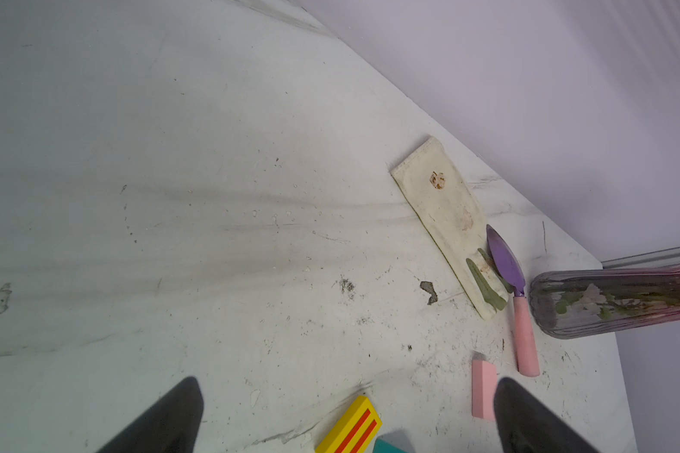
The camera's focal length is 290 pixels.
Of the striped block at <346, 442> and the pink block at <484, 370>, the object farther from the gripper's fingertips is the pink block.
Looking at the gripper, you'd find the thick pink handle off to the right in this shot.
With the striped block at <346, 442> as reference, camera depth of the thick pink handle: farther.
The striped block at <346, 442> is the target; the vertical direction the thick pink handle needs to travel in the image is down.
